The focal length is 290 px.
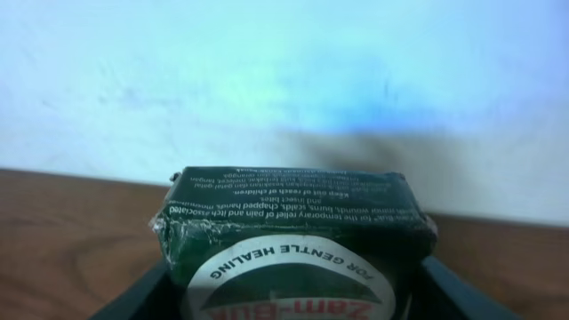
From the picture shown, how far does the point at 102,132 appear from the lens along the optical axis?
0.30 metres

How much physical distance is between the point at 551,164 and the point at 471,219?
0.317 ft

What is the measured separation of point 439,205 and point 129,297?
30.3cm

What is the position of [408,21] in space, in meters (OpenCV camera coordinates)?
(0.069, -0.075, 0.156)

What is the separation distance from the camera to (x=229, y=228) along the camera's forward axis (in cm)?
6.3

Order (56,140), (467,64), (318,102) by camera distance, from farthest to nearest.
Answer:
(56,140) > (318,102) > (467,64)

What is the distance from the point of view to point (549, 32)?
0.483ft

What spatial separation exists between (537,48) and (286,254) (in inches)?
7.21

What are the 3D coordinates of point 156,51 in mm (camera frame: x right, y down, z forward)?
(-89, -77, 205)

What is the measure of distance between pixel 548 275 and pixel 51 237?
0.52 metres

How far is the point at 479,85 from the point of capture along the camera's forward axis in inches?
7.00

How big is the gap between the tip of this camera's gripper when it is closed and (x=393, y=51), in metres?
0.14

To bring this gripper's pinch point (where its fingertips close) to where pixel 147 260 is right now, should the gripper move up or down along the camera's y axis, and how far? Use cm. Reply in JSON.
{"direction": "down", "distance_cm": 7.5}

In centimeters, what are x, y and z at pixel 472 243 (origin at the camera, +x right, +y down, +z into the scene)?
(18.8, 8.3, 28.2)

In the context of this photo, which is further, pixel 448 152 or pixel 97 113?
pixel 97 113

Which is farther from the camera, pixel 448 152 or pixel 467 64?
pixel 448 152

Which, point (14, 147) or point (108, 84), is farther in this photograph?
point (14, 147)

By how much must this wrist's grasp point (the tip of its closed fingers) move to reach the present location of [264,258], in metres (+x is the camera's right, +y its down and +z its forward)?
(-0.004, -0.012, -0.030)

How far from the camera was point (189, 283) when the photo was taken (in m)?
0.07

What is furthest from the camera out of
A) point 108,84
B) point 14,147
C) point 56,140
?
point 14,147

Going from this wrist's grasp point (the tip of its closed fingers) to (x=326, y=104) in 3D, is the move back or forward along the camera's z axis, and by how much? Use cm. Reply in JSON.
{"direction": "forward", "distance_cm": 11.7}

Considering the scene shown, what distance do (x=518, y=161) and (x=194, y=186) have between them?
256mm

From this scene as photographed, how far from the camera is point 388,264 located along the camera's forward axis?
67mm

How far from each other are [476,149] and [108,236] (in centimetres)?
38.1

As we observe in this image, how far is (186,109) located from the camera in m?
0.25

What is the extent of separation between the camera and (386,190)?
75 mm

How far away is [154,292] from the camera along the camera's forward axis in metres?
0.07
